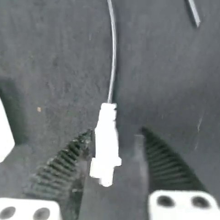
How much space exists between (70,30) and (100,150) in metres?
0.07

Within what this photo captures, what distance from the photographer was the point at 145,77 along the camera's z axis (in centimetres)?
13.4

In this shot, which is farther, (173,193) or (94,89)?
(94,89)

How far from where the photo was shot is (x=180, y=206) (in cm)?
7.5

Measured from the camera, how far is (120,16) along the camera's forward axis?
0.12 metres

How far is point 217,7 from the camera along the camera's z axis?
0.12m

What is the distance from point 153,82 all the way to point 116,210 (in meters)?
0.11

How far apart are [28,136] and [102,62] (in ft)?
0.24

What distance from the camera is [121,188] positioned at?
0.532ft

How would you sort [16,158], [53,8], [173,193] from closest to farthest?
[173,193], [53,8], [16,158]

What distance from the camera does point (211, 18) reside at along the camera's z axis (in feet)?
0.40

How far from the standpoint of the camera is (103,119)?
12.9cm

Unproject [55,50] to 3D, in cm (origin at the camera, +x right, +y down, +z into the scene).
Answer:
(-3.4, -3.7, 13.0)

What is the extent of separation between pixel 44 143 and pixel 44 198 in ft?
0.24

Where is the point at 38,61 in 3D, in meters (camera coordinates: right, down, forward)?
(-0.045, -0.031, 0.132)

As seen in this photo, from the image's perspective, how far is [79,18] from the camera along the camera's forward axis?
0.405 ft

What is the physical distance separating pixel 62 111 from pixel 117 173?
0.205 ft

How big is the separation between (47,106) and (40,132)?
2.0 centimetres

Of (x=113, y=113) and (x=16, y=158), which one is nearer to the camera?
(x=113, y=113)

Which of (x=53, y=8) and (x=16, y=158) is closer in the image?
(x=53, y=8)

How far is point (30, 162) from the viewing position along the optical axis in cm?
15.6

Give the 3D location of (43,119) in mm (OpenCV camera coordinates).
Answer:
(-46, 7, 145)

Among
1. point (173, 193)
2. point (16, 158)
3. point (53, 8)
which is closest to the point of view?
point (173, 193)
